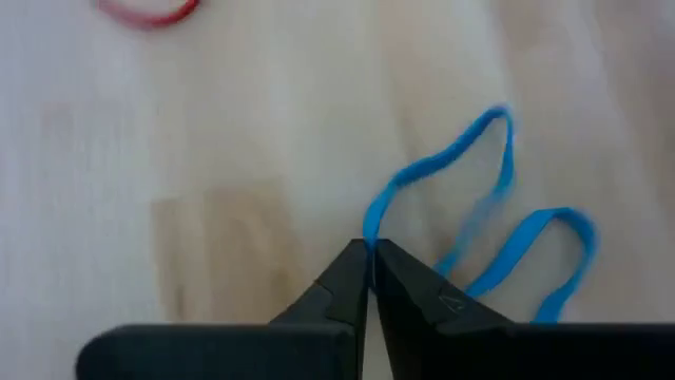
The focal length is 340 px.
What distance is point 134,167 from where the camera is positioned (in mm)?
110

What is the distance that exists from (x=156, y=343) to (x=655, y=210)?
16.6 cm

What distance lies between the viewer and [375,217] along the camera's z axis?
11.5cm

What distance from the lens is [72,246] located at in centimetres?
10.4

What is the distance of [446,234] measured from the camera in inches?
4.62

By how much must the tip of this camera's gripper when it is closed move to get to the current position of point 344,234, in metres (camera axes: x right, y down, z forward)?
(-0.009, -0.005, 0.004)

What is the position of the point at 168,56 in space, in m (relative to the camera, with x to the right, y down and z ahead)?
(-0.059, -0.047, 0.117)

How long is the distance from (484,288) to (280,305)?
0.07 metres

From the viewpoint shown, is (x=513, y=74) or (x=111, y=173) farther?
(x=513, y=74)

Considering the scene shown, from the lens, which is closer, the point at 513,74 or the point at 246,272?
the point at 246,272

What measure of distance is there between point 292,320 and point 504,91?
11.6cm

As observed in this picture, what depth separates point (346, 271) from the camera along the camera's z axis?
80mm

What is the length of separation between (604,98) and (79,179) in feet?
0.63

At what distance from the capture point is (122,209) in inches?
4.22

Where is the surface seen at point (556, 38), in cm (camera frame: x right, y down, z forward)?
(8.6, -6.2, 13.5)

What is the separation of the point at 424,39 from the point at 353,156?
0.05 metres

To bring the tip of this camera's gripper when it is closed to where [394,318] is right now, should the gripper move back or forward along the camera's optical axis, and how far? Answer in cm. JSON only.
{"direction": "back", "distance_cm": 2.9}

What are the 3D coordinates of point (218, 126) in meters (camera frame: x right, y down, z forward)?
(-0.041, -0.023, 0.115)

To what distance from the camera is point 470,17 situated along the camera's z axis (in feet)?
0.43

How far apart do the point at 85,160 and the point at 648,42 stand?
216mm

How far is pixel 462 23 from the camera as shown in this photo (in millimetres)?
131

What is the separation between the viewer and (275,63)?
0.395 feet

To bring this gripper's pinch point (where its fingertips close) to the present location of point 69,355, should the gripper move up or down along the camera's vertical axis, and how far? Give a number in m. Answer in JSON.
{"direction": "down", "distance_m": 0.029}

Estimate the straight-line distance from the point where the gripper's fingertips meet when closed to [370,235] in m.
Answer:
0.006
